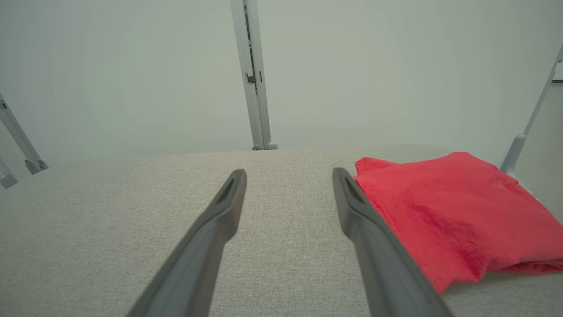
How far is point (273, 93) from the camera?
757 mm

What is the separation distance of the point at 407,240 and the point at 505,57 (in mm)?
814

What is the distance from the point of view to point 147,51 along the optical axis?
706 millimetres

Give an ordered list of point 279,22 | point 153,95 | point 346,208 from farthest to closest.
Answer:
point 153,95, point 279,22, point 346,208

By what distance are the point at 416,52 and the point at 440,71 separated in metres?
0.11

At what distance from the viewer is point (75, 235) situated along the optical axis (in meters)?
0.31

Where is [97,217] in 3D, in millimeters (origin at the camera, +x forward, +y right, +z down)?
(338, -290, 95)

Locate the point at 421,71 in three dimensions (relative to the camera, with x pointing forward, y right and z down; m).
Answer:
(0.683, 0.450, -0.274)

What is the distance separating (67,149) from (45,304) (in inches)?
37.43

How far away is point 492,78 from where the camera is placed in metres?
0.67

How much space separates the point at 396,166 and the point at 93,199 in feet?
1.68

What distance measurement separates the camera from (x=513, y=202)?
228mm

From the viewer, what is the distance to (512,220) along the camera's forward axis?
21.1cm

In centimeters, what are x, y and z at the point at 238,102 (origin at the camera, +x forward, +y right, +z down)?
(76.9, -14.6, -19.4)

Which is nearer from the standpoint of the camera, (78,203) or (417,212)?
(417,212)

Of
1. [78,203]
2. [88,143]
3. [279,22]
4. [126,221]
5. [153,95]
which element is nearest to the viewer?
[126,221]

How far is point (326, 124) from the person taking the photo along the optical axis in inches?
31.20

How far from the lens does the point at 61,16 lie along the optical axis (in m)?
0.66

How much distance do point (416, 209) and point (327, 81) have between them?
57.4cm

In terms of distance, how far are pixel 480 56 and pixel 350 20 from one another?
424 millimetres

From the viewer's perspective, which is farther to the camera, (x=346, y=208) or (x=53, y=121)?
(x=53, y=121)

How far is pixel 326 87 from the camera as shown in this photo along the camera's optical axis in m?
0.73
